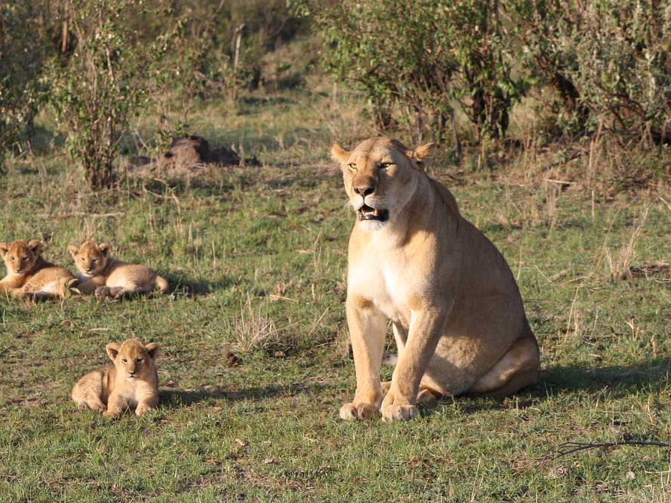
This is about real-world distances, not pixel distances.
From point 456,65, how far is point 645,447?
15.6 metres

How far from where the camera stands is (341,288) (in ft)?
57.1

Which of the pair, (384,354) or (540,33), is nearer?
(384,354)

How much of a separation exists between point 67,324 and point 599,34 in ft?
30.9

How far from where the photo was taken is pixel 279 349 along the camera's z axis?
48.3 ft

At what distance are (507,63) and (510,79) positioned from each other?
44cm

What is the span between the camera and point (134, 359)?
12201mm

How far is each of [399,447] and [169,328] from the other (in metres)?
4.91

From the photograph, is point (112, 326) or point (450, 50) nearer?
point (112, 326)

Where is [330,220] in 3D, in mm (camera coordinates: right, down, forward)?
(-50, -302, 21624)

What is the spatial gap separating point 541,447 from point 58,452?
239cm

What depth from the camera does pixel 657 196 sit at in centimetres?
2279

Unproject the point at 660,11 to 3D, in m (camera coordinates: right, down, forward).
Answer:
(3.35, -2.47, 23.17)

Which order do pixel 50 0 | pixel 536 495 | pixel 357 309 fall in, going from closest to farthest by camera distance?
pixel 536 495 < pixel 357 309 < pixel 50 0

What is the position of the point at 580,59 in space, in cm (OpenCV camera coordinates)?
(257, -201, 2356)

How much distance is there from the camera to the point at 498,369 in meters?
12.5

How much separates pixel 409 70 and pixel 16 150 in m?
4.99

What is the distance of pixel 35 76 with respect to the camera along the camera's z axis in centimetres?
2825

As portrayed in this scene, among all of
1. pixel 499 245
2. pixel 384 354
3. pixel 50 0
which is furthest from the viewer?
pixel 50 0

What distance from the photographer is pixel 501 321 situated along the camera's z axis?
1237 centimetres

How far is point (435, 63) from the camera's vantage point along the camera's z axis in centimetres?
2594

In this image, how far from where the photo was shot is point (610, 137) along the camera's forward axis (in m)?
24.4

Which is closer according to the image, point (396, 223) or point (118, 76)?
point (396, 223)
